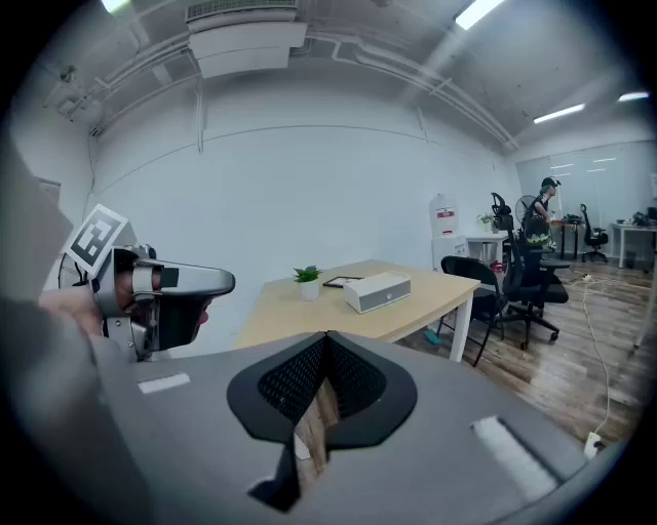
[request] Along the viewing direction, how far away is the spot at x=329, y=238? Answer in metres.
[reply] 1.367
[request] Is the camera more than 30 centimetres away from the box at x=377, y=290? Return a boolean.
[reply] True
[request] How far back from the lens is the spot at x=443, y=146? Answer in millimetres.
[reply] 1709
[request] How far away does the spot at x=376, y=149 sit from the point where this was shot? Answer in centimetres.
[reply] 142.0
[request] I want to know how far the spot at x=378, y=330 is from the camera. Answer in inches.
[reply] 16.3
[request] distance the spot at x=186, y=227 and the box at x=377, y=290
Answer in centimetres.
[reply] 153.6
